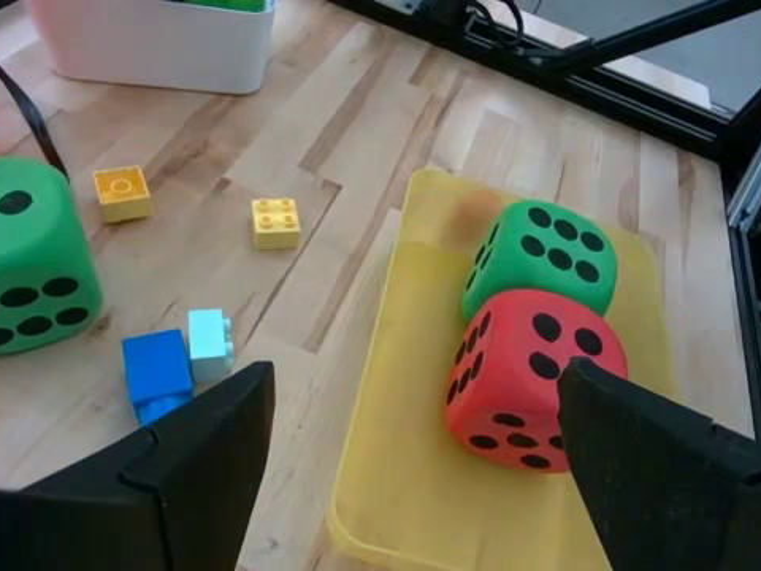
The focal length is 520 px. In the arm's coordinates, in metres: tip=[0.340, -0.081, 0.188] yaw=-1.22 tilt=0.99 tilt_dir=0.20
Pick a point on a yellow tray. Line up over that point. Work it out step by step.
Yellow tray: pixel (386, 429)
Where the gripper would land: (298, 544)
Error right in the picture ≈ 0.049 m
Error up in the picture ≈ 0.068 m
Picture right, in the arm's axes = (cos(yaw), sin(yaw)) = (cos(-1.22), sin(-1.22)) = (0.344, -0.939)
Picture up, in the arm's axes = (-sin(yaw), cos(yaw)) = (0.939, 0.344)
Move = error right · picture right + error up · picture up = 0.049 · (0.344, -0.939) + 0.068 · (0.939, 0.344) = (0.081, -0.023) m
Target = tip + move = (0.340, -0.081) + (0.081, -0.023) = (0.421, -0.104) m
Distance to move = √(0.081² + (-0.023)²) = 0.084 m
Lined up before the move (within 0.02 m)? 0.084 ≥ 0.02, so no
